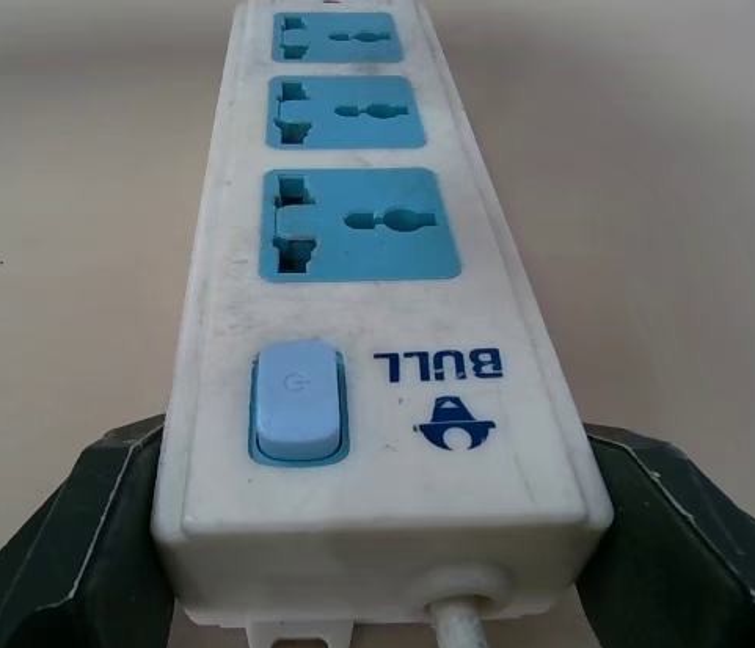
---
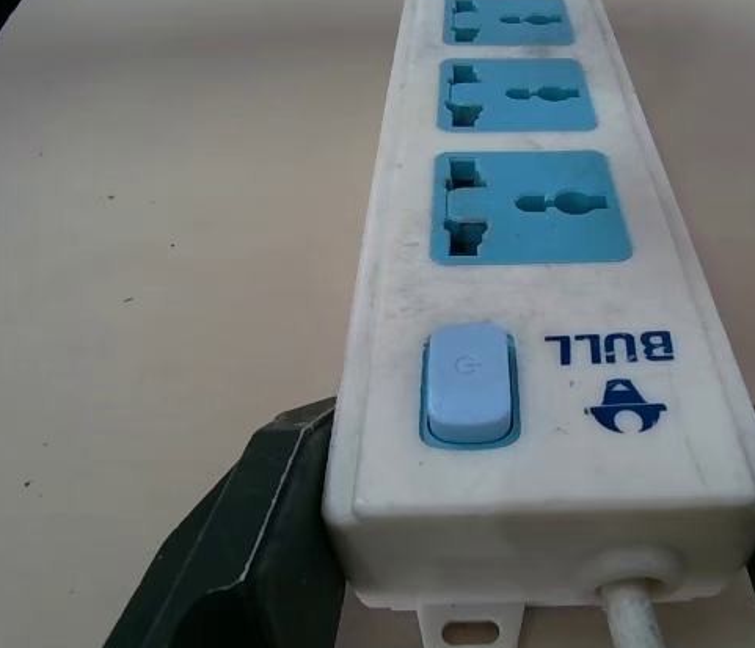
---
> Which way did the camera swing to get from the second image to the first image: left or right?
right
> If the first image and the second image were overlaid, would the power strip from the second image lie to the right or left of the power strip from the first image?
right
